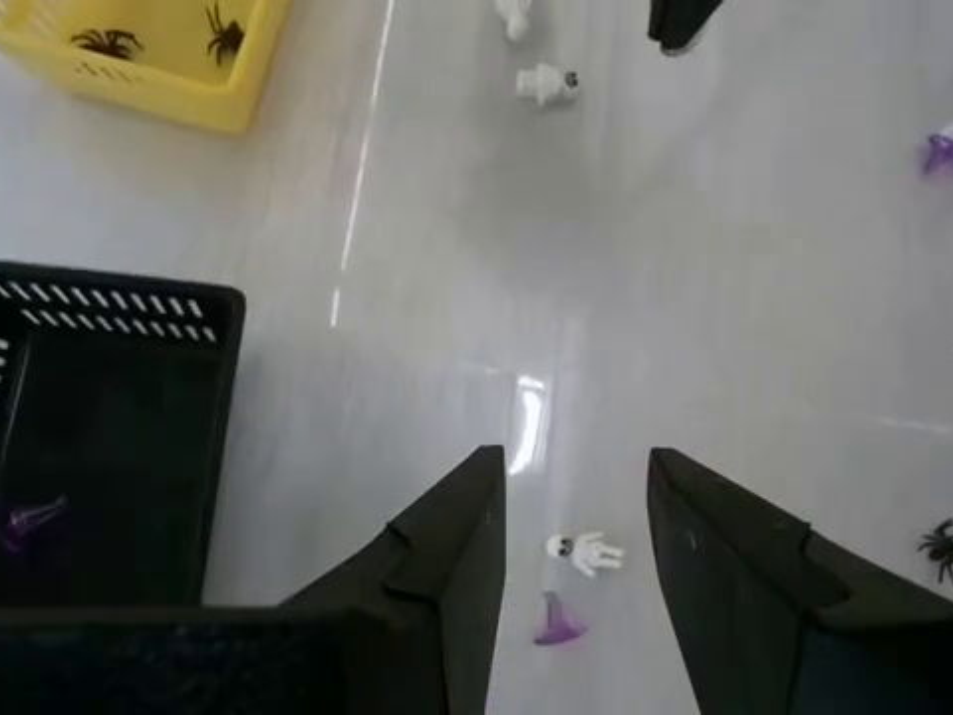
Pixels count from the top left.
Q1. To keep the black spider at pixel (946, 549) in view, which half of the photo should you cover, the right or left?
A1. Left

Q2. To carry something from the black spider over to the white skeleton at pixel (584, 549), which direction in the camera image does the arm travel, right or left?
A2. Left

